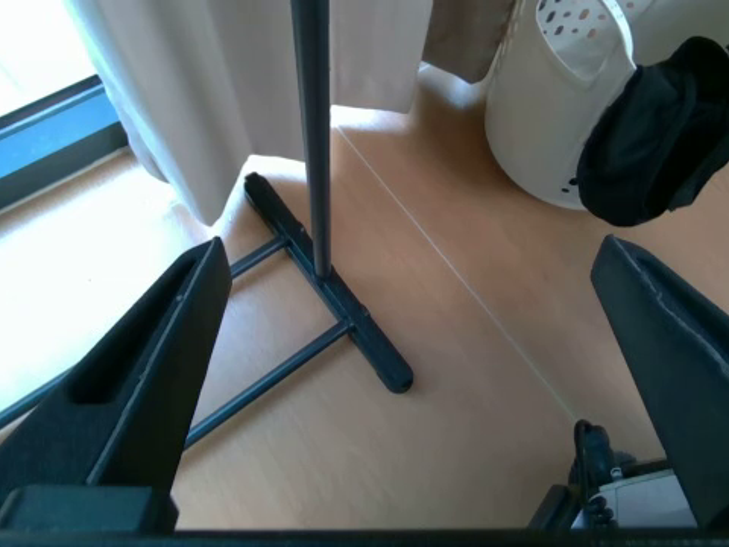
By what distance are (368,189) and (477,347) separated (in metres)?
0.31

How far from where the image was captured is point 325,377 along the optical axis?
711 millimetres

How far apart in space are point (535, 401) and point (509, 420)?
0.05 m

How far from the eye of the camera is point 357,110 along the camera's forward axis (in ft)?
2.88

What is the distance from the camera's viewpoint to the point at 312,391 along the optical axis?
2.309ft

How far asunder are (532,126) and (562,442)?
0.45 m

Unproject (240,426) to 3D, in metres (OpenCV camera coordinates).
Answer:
(-0.170, 0.208, 0.681)

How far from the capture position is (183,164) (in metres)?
0.60

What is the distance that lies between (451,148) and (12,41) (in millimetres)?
670

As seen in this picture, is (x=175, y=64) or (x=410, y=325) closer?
(x=175, y=64)

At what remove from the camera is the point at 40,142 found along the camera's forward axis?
73.5 cm

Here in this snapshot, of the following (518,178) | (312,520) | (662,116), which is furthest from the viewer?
(518,178)

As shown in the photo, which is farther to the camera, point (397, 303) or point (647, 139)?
point (397, 303)

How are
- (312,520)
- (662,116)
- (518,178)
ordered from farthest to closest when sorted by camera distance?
1. (518,178)
2. (312,520)
3. (662,116)

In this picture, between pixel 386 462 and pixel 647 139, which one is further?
pixel 386 462

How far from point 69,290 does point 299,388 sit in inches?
14.46

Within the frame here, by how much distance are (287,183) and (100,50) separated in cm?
40.1

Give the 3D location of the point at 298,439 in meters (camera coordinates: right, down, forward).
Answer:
(-0.091, 0.227, 0.679)

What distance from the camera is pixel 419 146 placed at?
0.86m

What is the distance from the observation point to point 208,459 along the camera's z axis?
663 mm

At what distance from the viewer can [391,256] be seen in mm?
785

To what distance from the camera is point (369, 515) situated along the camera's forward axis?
65.1 cm

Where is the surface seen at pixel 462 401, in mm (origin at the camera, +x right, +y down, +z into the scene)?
(140, 185, 712)
